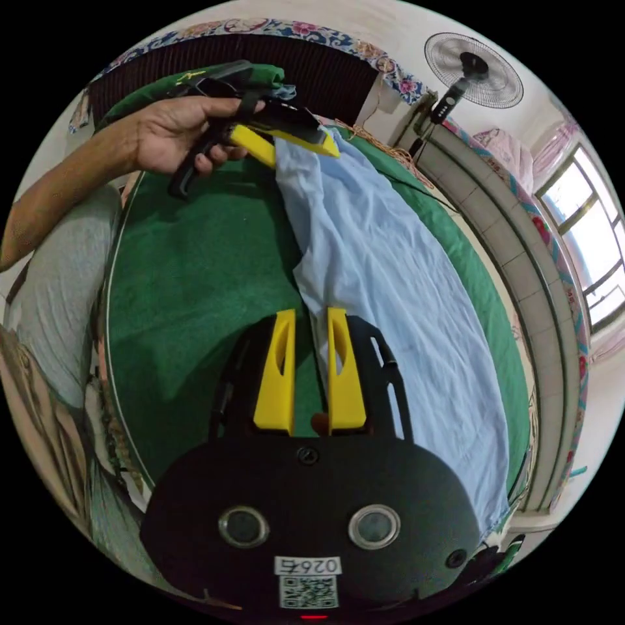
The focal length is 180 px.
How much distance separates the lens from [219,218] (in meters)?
0.22

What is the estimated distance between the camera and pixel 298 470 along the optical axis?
40 millimetres

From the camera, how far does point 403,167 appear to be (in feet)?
1.80

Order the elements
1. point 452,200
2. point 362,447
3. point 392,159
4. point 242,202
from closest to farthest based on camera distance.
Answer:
point 362,447 < point 242,202 < point 392,159 < point 452,200

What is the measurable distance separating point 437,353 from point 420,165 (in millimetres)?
1495

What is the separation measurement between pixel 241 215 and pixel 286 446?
279 millimetres

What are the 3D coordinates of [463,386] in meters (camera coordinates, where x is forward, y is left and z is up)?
(0.235, -0.255, -0.121)

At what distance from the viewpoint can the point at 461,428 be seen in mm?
208

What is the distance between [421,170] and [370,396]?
161.8cm

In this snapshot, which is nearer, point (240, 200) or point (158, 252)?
point (158, 252)

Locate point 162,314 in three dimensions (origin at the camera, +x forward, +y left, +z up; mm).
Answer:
(157, 164, 2)

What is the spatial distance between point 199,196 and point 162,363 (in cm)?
25.7

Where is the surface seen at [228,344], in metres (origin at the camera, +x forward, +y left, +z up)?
(0.170, 0.086, -0.028)

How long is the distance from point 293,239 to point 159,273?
18.0 centimetres

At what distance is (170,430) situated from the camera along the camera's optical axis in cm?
12.2

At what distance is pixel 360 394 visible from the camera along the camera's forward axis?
6.9 cm

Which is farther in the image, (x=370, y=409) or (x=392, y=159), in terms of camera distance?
(x=392, y=159)

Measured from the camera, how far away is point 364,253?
242mm

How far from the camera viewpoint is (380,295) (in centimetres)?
23.0

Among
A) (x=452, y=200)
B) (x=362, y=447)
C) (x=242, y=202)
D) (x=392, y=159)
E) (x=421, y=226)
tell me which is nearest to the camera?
(x=362, y=447)

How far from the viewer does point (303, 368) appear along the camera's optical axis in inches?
7.12

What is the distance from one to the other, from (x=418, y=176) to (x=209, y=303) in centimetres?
97.4

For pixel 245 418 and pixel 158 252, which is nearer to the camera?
pixel 245 418
